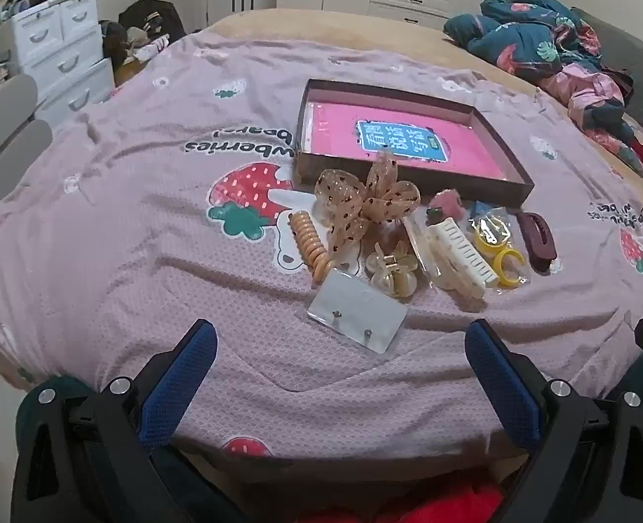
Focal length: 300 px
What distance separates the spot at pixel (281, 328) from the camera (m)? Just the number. 0.21
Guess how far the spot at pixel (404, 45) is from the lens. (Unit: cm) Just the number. 85
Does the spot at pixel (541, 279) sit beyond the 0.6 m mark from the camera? no
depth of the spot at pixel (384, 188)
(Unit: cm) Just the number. 25
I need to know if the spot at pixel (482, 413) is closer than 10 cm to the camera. no
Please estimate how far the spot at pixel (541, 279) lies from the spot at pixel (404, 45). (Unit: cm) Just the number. 98
